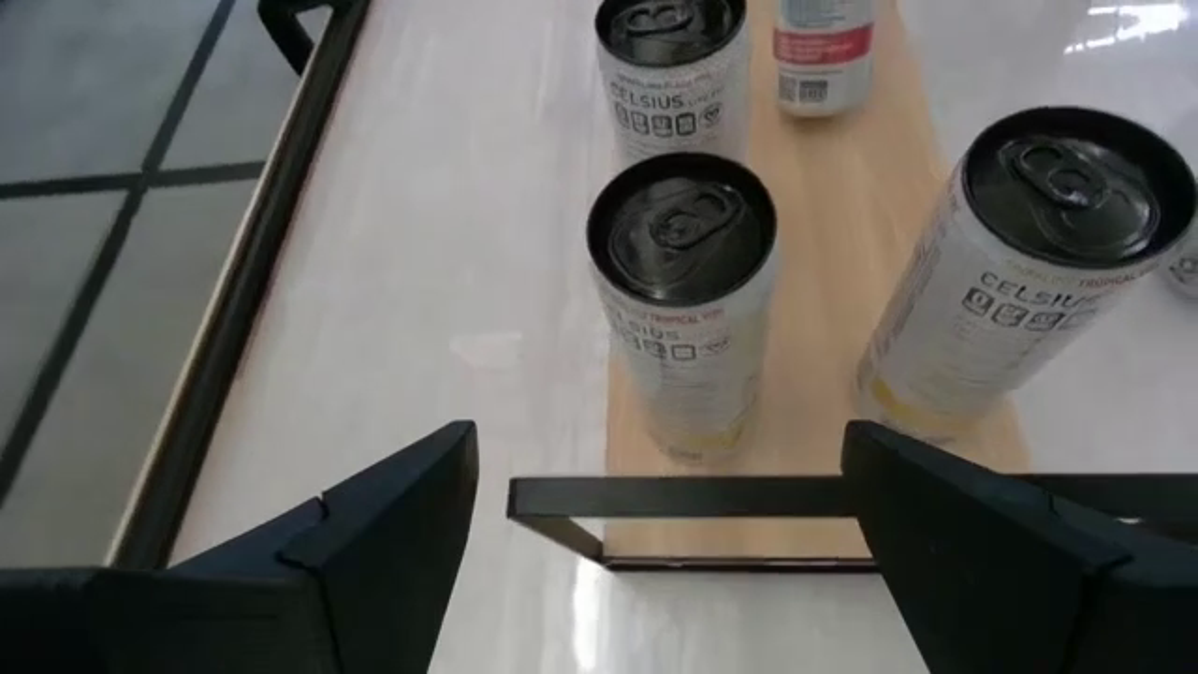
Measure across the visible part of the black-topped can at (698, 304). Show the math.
Real span ≈ 5.0 cm
Opposite edges: (610, 325), (772, 288)
Span in the image = √((772 − 610)² + (325 − 288)²) = 166 px
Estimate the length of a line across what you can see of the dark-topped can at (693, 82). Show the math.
Real span ≈ 5.3 cm
Opposite edges: (603, 82), (747, 82)
Span in the image = 747 − 603 = 144 px
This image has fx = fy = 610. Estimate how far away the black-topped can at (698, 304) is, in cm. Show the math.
Distance = focal length × real span / span in the image = 610 × 5.0 / 166 = 18.4 cm
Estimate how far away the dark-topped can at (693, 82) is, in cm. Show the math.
Distance = focal length × real span / span in the image = 610 × 5.3 / 144 = 22.5 cm
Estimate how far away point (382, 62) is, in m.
0.550
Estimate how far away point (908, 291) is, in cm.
21.4
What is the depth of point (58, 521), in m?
1.392
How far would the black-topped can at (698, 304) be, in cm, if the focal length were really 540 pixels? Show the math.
Distance = focal length × real span / span in the image = 540 × 5.0 / 166 = 16.3 cm
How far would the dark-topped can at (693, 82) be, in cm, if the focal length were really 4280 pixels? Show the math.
Distance = focal length × real span / span in the image = 4280 × 5.3 / 144 = 157.5 cm
